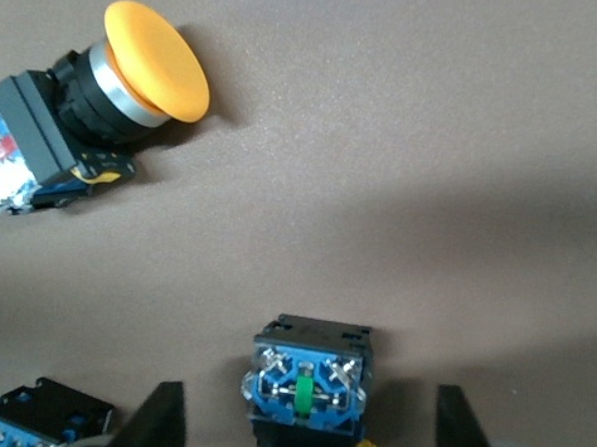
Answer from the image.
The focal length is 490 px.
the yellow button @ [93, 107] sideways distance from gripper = left: 6.3 centimetres
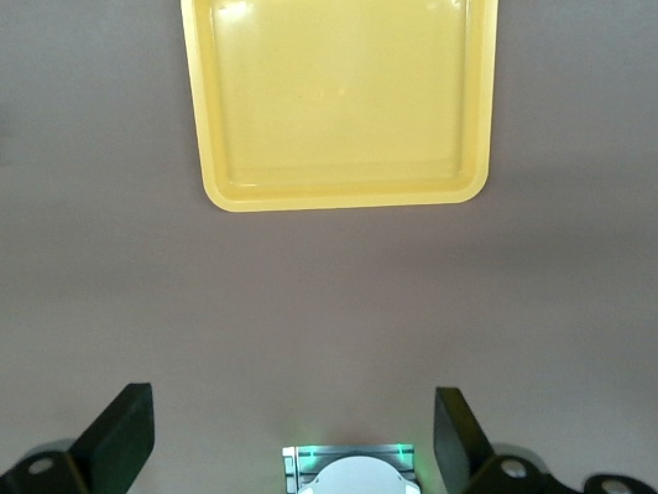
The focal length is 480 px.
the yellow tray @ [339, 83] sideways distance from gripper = right: 2.6 centimetres
